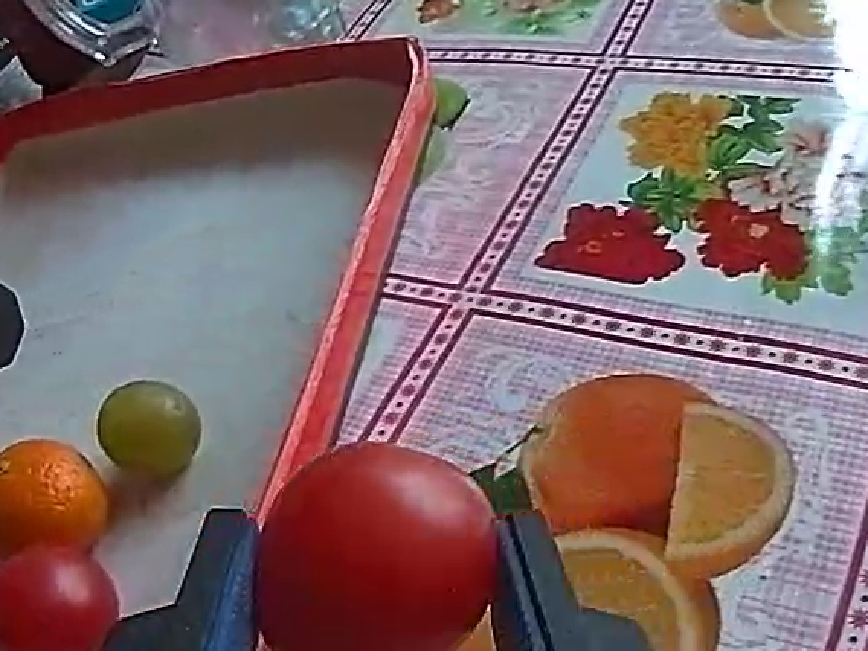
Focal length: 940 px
To push the orange at 35,494 off the nearer of the photo's left and right edges, which side of it do I poke, left or right?
right
Suppose the image is cut down the middle and the two halves trade places. Would the green round fruit at 145,426 then sit in the left-hand half?
no
If the arm slides the green round fruit at 145,426 to the left in the image, does that move it toward or away from the red tomato at 374,541?
away from
Picture this frame reflected across its horizontal center line. On which side of the orange at 35,494, right or left, does the red tomato at 374,541 land?
right
